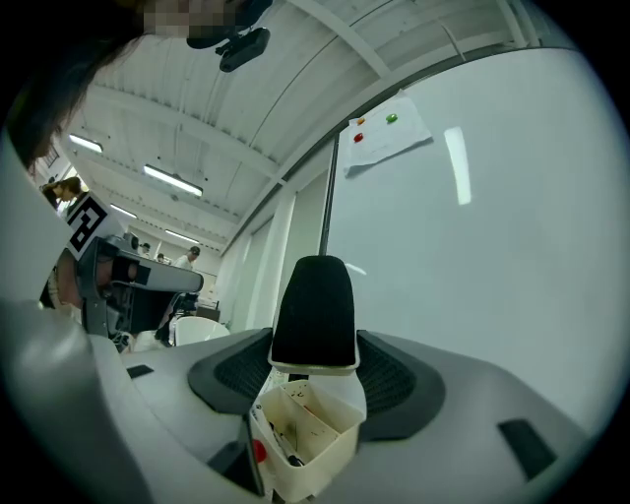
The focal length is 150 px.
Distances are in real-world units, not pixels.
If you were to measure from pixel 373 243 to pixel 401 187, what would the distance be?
101mm

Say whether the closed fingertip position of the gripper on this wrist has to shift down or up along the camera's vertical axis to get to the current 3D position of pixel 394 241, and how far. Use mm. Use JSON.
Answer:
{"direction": "up", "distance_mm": 72}

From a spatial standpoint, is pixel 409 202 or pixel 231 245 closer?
pixel 409 202

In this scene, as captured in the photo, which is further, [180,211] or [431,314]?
[180,211]

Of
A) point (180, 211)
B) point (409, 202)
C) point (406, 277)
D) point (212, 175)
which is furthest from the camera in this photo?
point (180, 211)

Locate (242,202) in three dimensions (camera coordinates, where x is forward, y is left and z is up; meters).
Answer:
(2.747, 1.469, 1.093)

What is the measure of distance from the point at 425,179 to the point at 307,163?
5.677ft

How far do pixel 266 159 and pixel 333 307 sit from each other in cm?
226.5

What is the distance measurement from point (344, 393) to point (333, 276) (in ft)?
0.579

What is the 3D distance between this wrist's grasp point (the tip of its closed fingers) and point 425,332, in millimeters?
125

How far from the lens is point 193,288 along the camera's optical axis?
141 mm

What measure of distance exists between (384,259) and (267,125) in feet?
6.634

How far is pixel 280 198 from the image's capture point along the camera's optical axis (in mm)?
2037

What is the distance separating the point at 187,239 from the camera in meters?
4.184

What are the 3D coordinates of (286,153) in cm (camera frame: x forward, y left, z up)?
(170.0, 36.9, 134.7)

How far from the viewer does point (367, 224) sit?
23.0 cm

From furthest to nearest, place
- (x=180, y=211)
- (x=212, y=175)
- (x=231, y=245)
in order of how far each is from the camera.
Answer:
1. (x=231, y=245)
2. (x=180, y=211)
3. (x=212, y=175)

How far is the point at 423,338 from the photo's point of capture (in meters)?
0.122

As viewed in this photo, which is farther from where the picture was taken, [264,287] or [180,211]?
[180,211]

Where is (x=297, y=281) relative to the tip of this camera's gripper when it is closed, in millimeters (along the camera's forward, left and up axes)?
(12, 7, 33)

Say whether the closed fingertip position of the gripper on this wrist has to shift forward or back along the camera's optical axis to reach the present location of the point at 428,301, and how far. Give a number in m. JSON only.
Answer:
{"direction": "forward", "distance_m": 0.025}

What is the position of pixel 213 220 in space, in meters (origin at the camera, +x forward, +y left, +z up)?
(3.486, 2.739, 0.972)

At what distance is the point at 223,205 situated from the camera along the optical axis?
2870mm

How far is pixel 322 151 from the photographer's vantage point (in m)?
1.408

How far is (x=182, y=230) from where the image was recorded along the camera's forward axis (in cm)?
384.1

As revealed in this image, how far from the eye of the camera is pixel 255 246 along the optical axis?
2.769 meters

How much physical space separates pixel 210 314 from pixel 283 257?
2333 mm
